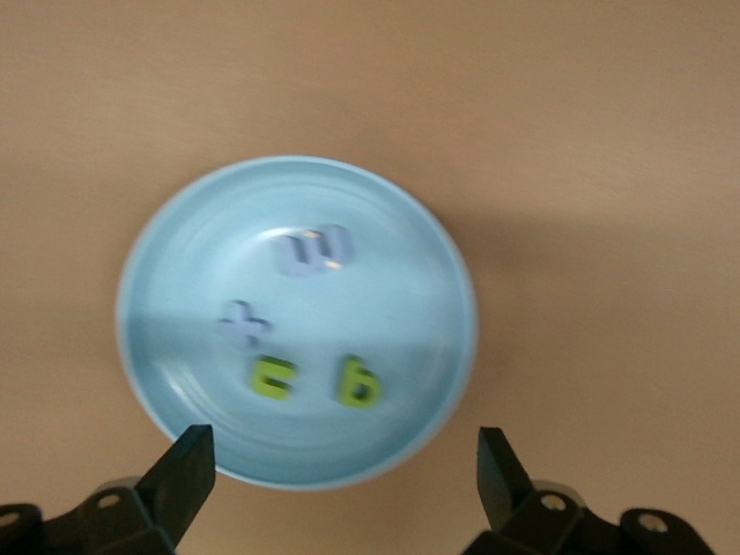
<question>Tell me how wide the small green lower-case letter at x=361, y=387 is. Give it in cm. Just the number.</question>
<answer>2.5</answer>
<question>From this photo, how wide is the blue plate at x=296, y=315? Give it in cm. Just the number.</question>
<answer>20.0</answer>
